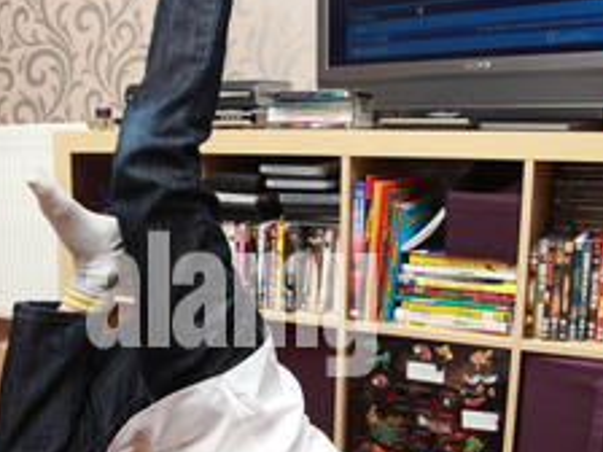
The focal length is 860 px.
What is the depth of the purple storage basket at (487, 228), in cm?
164.9
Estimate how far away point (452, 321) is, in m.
1.717
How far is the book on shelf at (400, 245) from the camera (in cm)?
177.7
